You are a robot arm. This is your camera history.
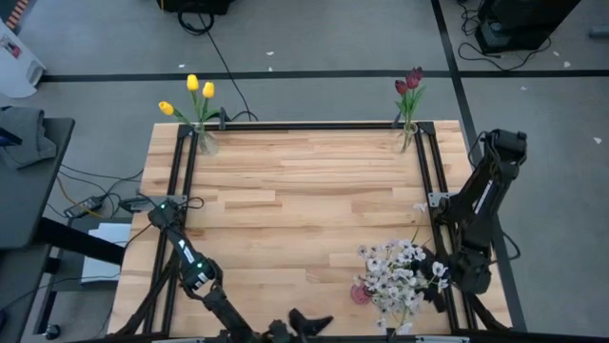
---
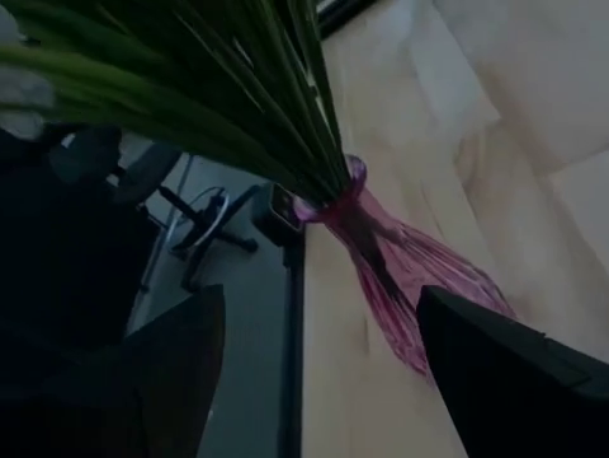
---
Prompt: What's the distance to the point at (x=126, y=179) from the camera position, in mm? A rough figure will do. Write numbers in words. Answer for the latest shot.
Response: one thousand nine hundred eighty-six millimetres

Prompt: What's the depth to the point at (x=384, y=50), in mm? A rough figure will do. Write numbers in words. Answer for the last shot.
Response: five hundred forty-five millimetres

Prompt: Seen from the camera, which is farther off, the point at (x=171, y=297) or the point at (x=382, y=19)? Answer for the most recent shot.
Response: the point at (x=171, y=297)

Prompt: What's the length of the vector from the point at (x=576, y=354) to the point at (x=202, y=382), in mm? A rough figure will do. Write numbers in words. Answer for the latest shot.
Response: sixty-nine millimetres

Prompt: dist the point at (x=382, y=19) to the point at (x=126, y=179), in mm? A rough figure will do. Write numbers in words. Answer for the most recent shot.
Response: one thousand six hundred ninety-nine millimetres

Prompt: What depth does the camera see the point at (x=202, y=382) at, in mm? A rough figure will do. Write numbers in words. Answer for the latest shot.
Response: eighty-three millimetres

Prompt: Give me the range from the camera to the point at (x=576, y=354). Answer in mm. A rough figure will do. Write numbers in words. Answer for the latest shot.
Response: seventy-one millimetres

